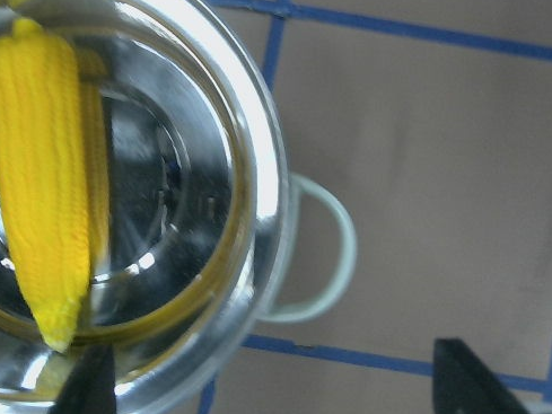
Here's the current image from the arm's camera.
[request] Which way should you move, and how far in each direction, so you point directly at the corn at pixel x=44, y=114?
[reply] 11.3 cm to the left and 7.3 cm up
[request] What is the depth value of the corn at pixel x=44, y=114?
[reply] Approx. 28.2 cm
